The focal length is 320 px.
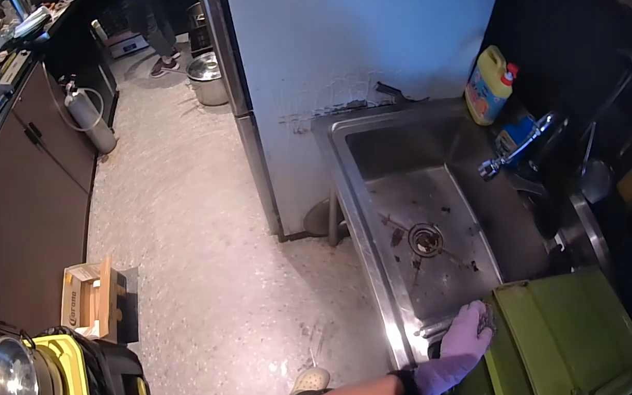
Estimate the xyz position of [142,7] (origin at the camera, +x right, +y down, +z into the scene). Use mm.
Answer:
(-1122, -1323, 1617)

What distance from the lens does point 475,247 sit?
0.91 m

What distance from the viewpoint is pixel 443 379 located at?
368 mm

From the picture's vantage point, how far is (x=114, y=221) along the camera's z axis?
4.955ft

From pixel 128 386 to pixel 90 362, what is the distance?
1.136 feet

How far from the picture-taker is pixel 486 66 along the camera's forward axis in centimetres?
72.9

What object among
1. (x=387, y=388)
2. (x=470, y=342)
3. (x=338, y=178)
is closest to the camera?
(x=387, y=388)

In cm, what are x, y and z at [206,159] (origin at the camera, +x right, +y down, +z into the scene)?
(-61.5, -22.4, 172.4)

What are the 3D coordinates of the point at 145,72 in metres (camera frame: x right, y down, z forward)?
(-1.417, -1.108, 2.275)

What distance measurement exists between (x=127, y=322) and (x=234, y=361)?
54.3cm

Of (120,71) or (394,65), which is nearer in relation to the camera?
(394,65)

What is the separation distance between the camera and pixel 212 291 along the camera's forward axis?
1327 mm

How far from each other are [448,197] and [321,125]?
0.50m

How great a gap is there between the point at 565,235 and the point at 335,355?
3.232 feet

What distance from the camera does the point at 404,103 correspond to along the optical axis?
88.9cm

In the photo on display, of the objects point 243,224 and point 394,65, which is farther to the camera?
point 243,224

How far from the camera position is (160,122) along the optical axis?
6.355 feet

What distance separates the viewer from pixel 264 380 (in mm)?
1154

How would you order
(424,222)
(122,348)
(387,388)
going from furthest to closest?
(122,348)
(424,222)
(387,388)

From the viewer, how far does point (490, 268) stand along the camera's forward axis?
856 millimetres

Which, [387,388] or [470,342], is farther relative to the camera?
[470,342]

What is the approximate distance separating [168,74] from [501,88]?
2170 mm

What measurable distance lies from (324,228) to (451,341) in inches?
37.69
